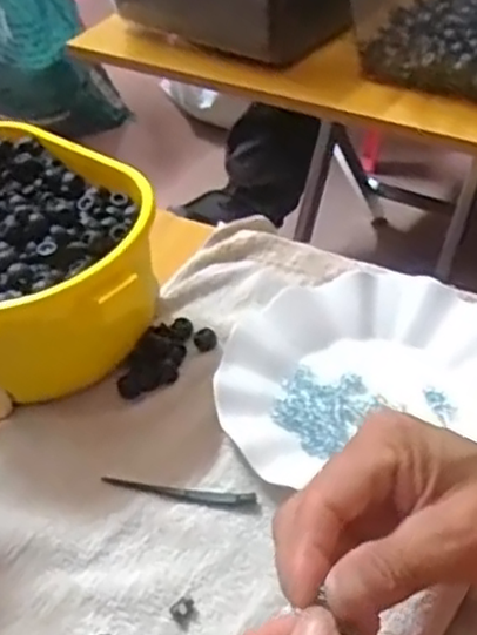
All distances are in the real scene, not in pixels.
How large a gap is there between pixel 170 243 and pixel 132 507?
25.4 centimetres

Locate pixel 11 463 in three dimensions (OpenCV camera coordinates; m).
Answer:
(-0.139, 0.089, 0.482)

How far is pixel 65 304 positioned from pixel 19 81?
1374 mm

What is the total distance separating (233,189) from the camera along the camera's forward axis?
4.162 feet

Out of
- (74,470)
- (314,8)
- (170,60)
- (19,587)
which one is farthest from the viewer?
(170,60)

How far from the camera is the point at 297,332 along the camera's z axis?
0.531 metres

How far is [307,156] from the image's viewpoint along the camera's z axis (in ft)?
4.026

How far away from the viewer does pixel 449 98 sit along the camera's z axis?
777 mm

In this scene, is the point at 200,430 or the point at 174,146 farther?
the point at 174,146

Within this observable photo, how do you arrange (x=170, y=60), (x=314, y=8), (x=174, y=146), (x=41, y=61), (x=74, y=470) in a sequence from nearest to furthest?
(x=74, y=470), (x=314, y=8), (x=170, y=60), (x=41, y=61), (x=174, y=146)

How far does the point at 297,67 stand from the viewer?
0.838 metres

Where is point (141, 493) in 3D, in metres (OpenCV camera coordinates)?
(-0.056, 0.101, 0.459)

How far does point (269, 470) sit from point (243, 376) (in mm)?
74

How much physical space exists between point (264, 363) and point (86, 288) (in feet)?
0.431

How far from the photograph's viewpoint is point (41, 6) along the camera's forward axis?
154.6 centimetres

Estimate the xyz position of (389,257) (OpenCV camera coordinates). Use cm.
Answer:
(27.2, -10.8, 148.3)

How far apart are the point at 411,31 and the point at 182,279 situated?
40.0cm

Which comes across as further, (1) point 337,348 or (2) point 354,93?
(2) point 354,93

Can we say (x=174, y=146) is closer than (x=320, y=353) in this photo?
No

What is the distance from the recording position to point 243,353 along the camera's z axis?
0.515 meters

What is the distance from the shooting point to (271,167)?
4.074 ft

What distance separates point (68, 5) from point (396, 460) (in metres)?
1.501

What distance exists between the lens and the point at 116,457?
0.478 m
